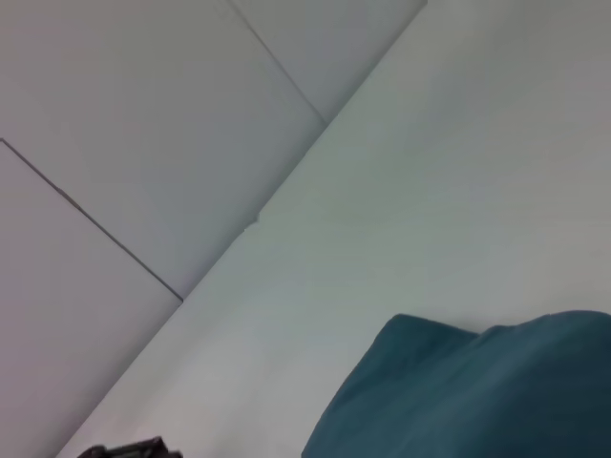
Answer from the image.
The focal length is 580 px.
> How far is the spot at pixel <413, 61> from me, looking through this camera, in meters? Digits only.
0.916
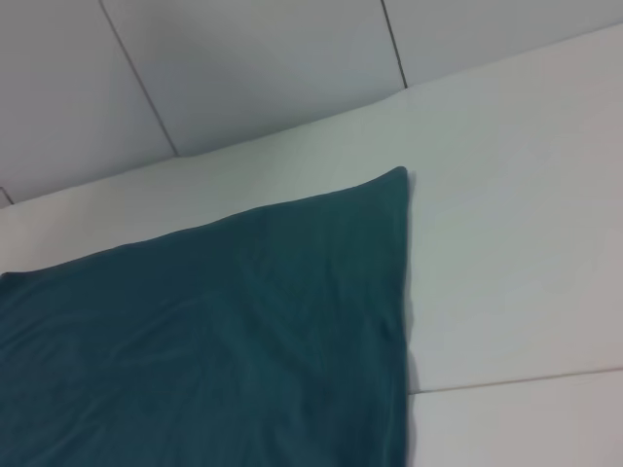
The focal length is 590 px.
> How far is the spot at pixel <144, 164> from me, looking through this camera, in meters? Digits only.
0.995
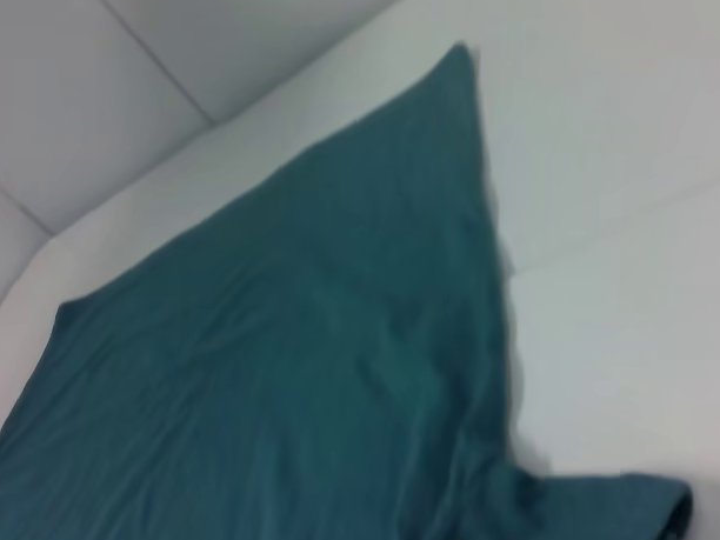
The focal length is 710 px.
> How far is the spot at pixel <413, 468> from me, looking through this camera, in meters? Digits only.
0.311
